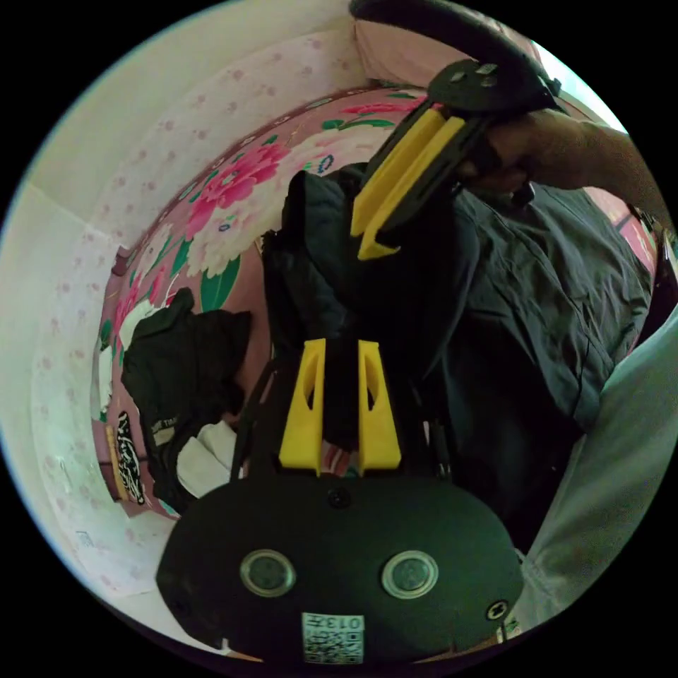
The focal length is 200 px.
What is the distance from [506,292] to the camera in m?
0.186

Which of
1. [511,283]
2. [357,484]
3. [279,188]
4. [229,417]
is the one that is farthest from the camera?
[279,188]

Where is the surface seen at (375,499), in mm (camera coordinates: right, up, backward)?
(9, -43, -45)

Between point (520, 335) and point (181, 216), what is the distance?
4.597ft

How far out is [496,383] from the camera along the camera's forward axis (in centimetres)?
17.8

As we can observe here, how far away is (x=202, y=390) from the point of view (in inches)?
12.79

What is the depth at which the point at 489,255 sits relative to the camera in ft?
0.665

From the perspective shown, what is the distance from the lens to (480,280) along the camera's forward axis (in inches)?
7.94

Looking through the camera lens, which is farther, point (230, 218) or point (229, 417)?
point (230, 218)

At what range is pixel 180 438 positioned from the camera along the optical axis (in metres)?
0.293

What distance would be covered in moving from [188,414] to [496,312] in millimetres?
535

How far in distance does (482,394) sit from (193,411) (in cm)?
47.2

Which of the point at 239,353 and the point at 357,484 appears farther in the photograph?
the point at 239,353

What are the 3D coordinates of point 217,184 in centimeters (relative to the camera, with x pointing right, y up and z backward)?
(-61.1, 78.7, -67.4)

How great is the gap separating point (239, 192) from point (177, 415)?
2.399ft

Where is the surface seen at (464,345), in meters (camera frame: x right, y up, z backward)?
(0.140, 0.000, -0.201)

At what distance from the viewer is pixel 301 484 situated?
49 mm

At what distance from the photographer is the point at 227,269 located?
0.420 m

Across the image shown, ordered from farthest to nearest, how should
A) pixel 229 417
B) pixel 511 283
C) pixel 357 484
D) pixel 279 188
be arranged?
pixel 279 188 > pixel 229 417 > pixel 511 283 > pixel 357 484

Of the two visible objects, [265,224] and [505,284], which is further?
[265,224]

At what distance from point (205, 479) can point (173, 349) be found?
1.027ft

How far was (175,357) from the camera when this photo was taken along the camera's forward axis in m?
0.373

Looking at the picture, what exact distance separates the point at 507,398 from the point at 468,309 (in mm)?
110
